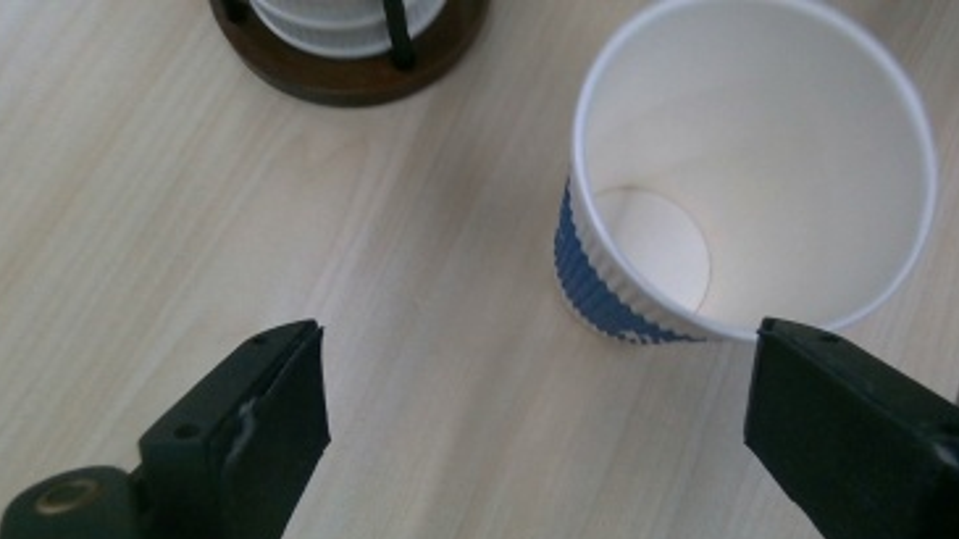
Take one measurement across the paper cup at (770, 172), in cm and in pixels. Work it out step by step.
Physical span ≈ 7.9 cm
Edges: (571, 172), (934, 172)
Apparent span = 934 - 571 = 363 px
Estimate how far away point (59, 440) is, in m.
0.19
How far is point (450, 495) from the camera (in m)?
0.19
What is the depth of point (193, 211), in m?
0.20
